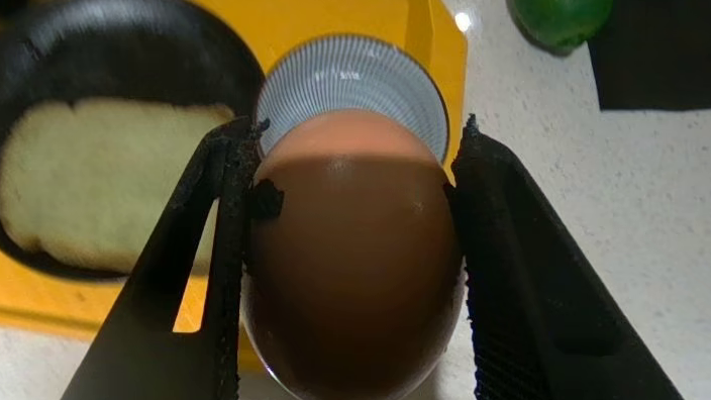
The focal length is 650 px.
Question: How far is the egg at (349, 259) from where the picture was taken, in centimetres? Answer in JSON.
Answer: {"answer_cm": 10.9}

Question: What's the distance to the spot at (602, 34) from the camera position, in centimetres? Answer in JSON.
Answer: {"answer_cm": 51.0}

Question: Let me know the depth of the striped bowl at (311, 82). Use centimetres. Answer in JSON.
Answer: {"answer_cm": 40.0}

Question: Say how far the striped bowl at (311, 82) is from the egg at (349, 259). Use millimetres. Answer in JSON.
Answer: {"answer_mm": 304}

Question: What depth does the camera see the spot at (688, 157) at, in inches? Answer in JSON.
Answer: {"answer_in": 19.5}

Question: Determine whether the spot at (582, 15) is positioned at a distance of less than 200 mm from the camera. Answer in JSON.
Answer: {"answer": false}

